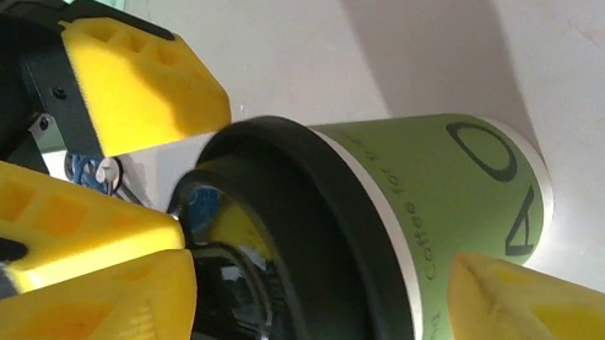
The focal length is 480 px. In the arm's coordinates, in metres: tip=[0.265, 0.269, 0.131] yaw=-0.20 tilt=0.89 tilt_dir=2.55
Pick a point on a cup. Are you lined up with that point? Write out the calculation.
Cup: pixel (465, 187)
Spot straight below the gripper: (363, 256)
Error right in the picture: about -0.005 m, ignoring height (the point only appears right of the landing spot because of the viewpoint)
Error up in the picture: about 0.003 m
Picture right, in the arm's axes = (cos(yaw), sin(yaw)) = (cos(-0.20), sin(-0.20)) = (0.980, -0.199)
Picture up, in the arm's axes = (-sin(yaw), cos(yaw)) = (0.199, 0.980)
Move = error right * picture right + error up * picture up = -0.005 * (0.980, -0.199) + 0.003 * (0.199, 0.980) = (-0.004, 0.004) m
Target = tip + move = (0.265, 0.269) + (-0.004, 0.004) = (0.261, 0.273) m
Distance to move = sqrt((-0.004)^2 + 0.004^2) = 0.006 m
Lined up (within 0.02 m)? 0.006 < 0.02, so yes
